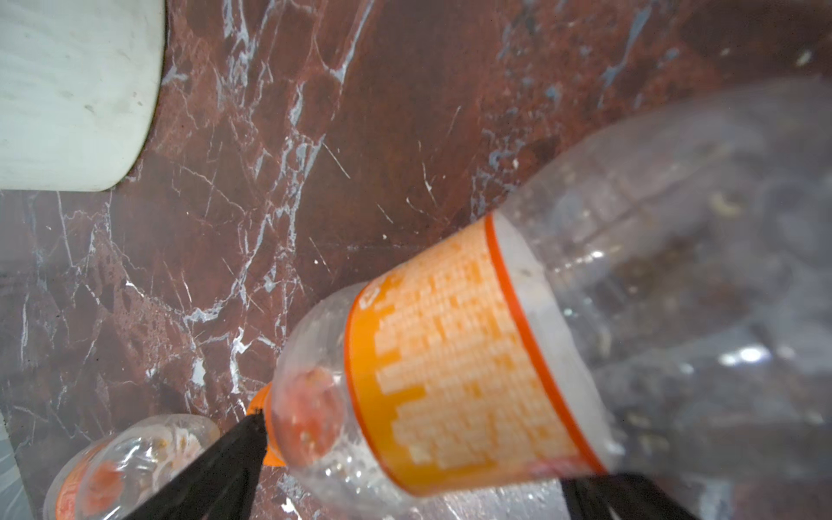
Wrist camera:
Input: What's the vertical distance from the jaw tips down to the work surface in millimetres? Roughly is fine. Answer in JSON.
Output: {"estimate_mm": 30}
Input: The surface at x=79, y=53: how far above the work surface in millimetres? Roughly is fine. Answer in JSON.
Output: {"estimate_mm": 38}
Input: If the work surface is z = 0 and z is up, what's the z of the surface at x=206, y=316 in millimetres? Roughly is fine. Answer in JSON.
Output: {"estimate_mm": 0}
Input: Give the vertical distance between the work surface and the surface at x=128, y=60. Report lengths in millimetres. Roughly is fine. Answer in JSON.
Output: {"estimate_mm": 18}
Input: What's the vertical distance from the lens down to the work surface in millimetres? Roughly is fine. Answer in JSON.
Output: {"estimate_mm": 109}
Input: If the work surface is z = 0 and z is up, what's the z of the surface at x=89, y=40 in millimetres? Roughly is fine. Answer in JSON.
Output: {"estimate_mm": 34}
